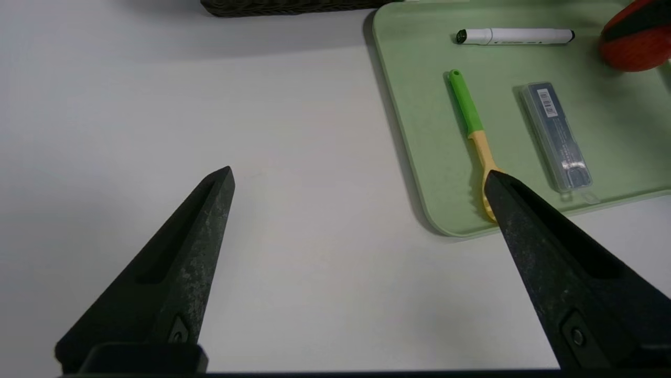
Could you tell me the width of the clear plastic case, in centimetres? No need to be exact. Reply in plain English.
Best guess: 4 cm.

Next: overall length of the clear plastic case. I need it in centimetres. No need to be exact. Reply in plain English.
Estimated 12 cm.

